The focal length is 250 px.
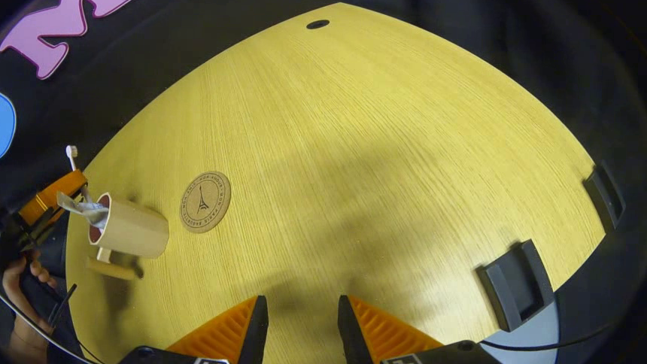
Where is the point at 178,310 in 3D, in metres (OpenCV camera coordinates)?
(-0.194, 0.202, 0.242)

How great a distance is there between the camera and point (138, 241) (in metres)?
0.252

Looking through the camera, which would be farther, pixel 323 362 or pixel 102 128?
pixel 102 128

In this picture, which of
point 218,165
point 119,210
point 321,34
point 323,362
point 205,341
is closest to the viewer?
point 205,341

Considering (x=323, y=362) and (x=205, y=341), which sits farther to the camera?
(x=323, y=362)

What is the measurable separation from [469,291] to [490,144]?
0.563 feet

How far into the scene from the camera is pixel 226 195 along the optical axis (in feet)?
0.995

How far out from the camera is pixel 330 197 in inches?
10.06

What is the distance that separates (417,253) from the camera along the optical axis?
0.649ft

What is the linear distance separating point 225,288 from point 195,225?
0.377 ft

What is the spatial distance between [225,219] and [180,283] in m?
0.127

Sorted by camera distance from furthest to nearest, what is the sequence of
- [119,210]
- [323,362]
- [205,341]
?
[119,210], [323,362], [205,341]

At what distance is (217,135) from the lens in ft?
1.242

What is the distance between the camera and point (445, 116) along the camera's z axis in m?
0.255

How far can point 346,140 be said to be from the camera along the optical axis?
0.285 metres

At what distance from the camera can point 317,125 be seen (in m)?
0.313

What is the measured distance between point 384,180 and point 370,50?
29.6 cm

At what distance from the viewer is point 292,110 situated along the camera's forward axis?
0.345m

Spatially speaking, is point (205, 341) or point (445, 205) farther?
point (445, 205)

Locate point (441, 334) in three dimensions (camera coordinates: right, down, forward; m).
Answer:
(0.109, 0.144, 0.150)

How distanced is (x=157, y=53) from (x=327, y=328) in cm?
73.0

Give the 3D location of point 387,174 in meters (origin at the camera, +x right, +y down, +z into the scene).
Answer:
(0.067, -0.010, 0.247)

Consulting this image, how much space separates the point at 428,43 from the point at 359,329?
1.522 ft
